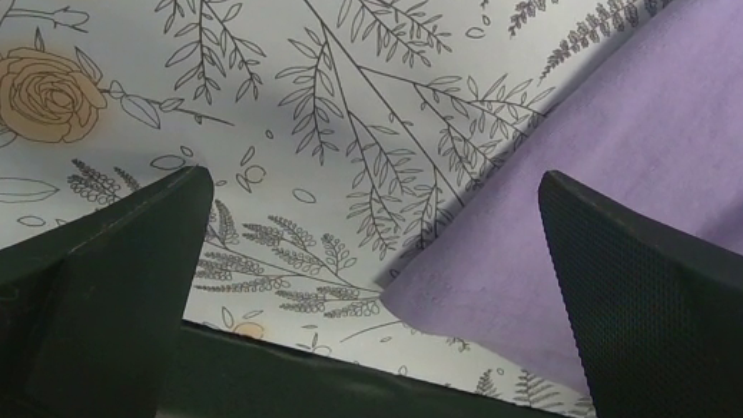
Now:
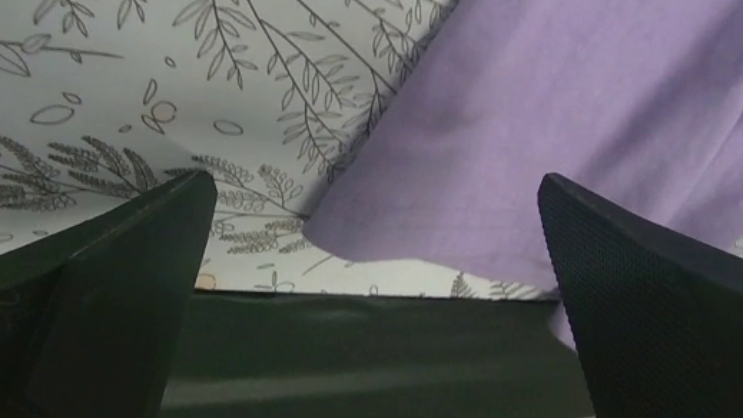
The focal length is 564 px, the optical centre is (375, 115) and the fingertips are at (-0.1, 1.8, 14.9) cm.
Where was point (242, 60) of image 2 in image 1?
[327, 142]
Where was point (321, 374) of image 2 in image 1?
out of view
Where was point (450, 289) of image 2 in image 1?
[476, 385]
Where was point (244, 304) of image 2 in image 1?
[283, 359]
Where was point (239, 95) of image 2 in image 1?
[319, 170]
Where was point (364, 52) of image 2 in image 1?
[430, 150]
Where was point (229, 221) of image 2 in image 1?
[287, 278]
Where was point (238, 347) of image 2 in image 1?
[268, 401]
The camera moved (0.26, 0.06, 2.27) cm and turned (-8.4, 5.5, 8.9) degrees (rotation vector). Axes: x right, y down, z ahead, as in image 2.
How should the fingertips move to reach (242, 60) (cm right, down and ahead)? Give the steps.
Same point in image 1: (327, 142)
Lens distortion: small
With the camera's turn undone = (327, 142) rotated by (8.4, -5.5, -8.9) degrees = (270, 71)
Disparity in x = 270 - 242 = 28 px
Pixels from centre = 270 - 375 = -105 px
Depth = (focal length * move right - pixels from centre * move ahead) / disparity = (564 * 0.26 - (-105) * 2.27) / 28 = (146.64 - (-238.35)) / 28 = 384.99 / 28 = 13.7 cm
Right of the camera = (x - centre x) * depth / focal length = (242 - 375) * 13.7 / 564 = -3.2 cm
Down from the camera = (y - centre y) * depth / focal length = (60 - 115) * 13.7 / 564 = -1.3 cm
Offset = (right, down, depth) - fingertips = (-3.2, -1.3, 13.7) - (-0.1, 1.8, 14.9) = (-3.1, -3.1, -1.2) cm
Is that point where the fingertips would close? no
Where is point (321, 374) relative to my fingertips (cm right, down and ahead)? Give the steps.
Same point in image 1: out of view, so can't triangulate
Depth by eye ≈ 23.4 cm
Right of the camera = (x - centre x) * depth / focal length = (321 - 375) * 23.4 / 564 = -2.2 cm
Down from the camera = (y - centre y) * depth / focal length = (374 - 115) * 23.4 / 564 = 10.7 cm
Offset = (right, down, depth) - fingertips = (-2.2, 10.7, 23.4) - (-0.1, 1.8, 14.9) = (-2.1, 8.9, 8.5) cm
Is that point where the fingertips would close? no
